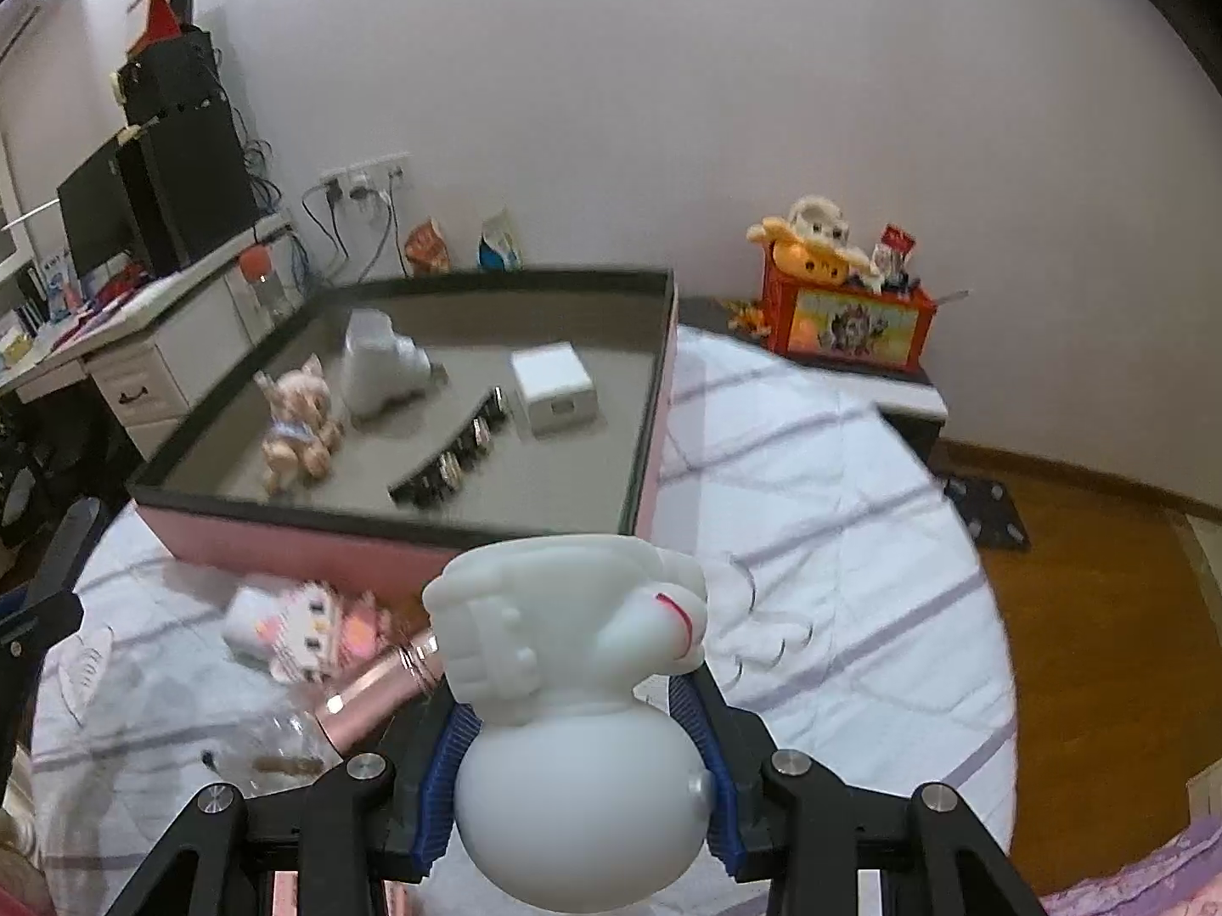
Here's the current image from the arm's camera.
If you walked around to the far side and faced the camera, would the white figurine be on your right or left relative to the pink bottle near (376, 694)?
left

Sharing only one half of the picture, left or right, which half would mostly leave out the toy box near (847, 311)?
left

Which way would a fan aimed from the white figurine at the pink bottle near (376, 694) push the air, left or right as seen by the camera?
left

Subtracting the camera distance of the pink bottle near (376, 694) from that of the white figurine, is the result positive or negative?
negative

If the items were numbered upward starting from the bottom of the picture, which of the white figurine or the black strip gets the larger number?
the black strip

